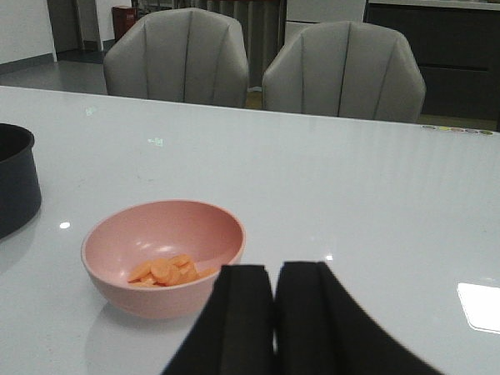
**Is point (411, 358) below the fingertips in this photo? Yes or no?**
yes

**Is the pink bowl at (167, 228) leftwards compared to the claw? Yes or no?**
yes

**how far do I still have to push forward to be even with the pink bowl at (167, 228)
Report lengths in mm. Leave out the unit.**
274

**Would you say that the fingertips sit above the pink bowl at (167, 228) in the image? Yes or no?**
no

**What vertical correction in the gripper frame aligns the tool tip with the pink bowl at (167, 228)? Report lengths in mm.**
down: 119

